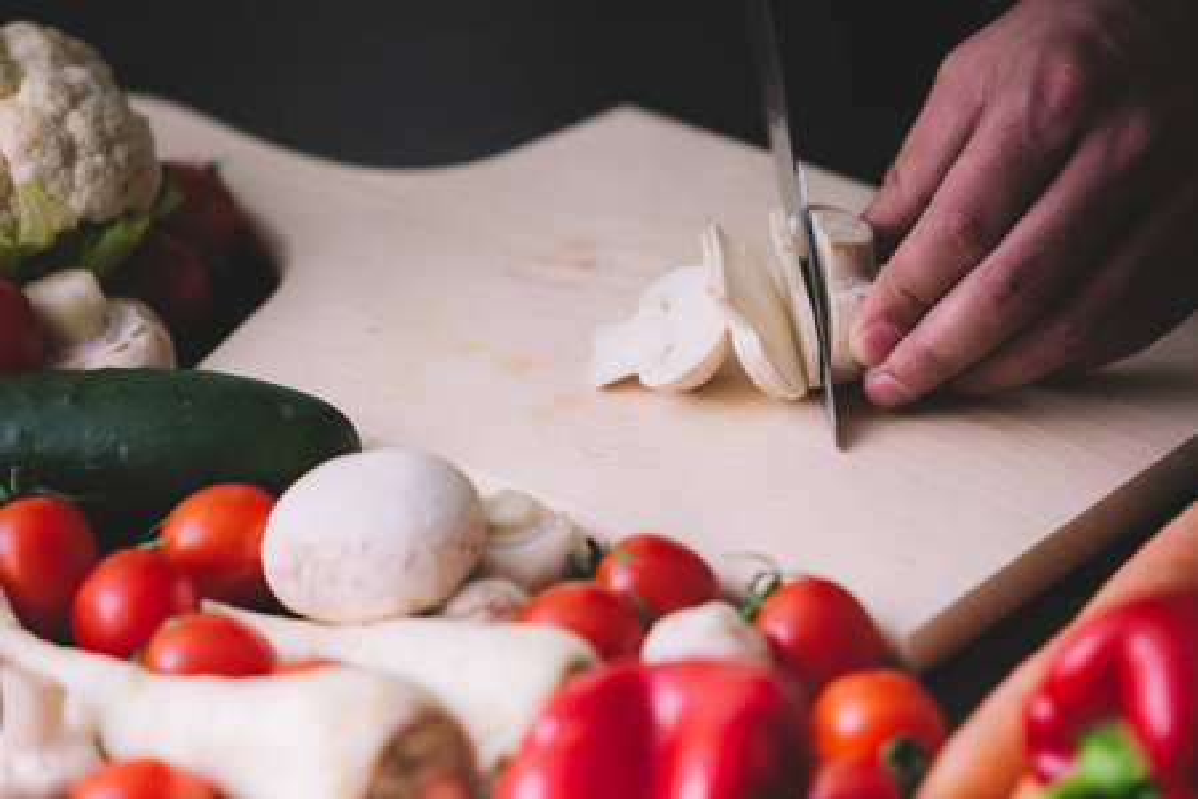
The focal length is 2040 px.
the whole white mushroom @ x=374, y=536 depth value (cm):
53.8
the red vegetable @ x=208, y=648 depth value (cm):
51.9
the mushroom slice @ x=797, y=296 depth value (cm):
64.7
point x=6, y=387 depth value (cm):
63.0
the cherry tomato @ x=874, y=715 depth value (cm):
48.6
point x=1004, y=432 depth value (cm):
64.3
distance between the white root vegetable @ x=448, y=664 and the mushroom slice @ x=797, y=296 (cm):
19.7
